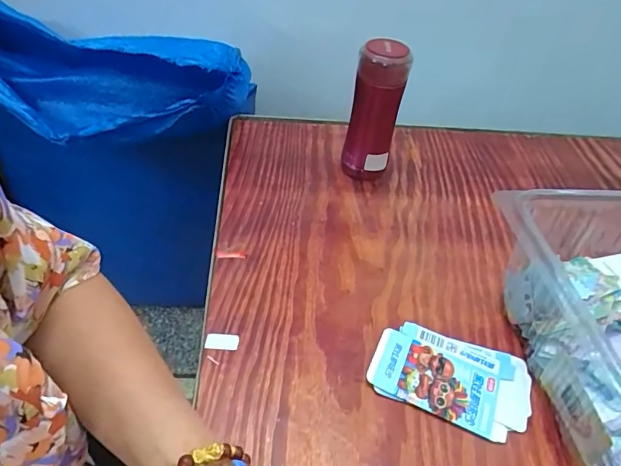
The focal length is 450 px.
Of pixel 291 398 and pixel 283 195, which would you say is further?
pixel 283 195

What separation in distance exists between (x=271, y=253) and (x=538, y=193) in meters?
0.305

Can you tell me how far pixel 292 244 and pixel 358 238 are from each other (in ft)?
0.283

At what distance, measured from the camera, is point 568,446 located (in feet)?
1.312

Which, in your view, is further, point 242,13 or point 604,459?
point 242,13

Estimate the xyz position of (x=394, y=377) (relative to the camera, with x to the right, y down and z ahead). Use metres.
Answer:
(0.081, 0.139, 0.432)

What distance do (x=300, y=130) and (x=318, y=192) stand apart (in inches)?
6.33

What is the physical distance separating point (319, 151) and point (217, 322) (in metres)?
0.365

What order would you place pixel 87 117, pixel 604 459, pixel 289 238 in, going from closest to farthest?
1. pixel 604 459
2. pixel 289 238
3. pixel 87 117

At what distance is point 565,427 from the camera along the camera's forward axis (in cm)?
40.9

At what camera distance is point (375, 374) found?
42.9cm

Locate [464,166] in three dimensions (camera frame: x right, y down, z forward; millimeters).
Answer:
(252, -109, 736)

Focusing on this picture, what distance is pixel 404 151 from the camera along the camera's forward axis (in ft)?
2.444

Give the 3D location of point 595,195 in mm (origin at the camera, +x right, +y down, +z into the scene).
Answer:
(298, -39, 470)

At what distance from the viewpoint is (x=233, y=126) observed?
0.764 meters

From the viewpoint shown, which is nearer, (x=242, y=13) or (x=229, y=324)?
(x=229, y=324)

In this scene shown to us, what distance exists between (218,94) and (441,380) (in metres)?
0.514

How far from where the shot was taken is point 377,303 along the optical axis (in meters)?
0.504

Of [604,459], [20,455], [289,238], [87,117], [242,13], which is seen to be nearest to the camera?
[20,455]

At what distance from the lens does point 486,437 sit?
1.322ft

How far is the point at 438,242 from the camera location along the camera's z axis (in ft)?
1.931

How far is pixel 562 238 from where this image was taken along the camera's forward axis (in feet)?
1.624

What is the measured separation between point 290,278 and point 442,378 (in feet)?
0.643
